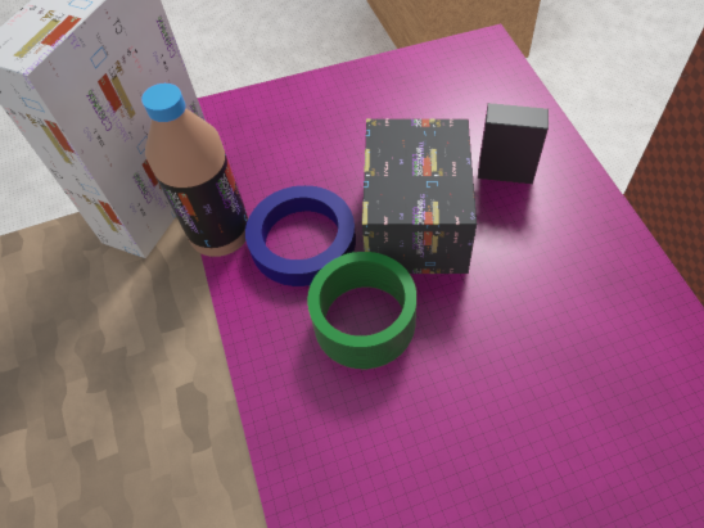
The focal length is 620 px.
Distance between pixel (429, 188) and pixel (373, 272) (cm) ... 9.5
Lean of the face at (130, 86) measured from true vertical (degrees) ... 0
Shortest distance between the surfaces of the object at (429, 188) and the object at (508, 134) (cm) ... 1.7
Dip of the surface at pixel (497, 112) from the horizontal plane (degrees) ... 0
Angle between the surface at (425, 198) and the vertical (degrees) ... 90
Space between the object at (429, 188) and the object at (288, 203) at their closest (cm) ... 1.2
